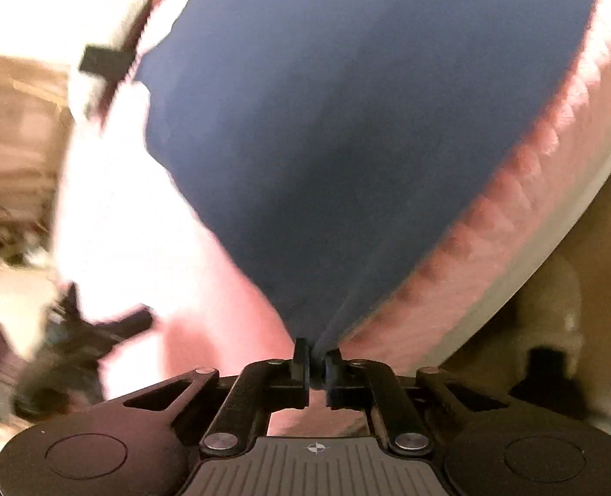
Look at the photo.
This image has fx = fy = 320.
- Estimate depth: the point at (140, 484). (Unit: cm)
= 4.0
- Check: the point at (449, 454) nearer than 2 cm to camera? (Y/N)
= N
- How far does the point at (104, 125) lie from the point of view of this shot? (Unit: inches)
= 24.7
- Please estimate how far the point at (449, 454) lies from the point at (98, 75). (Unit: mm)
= 825
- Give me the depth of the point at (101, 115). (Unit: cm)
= 63.4
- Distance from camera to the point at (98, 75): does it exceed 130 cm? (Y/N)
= N
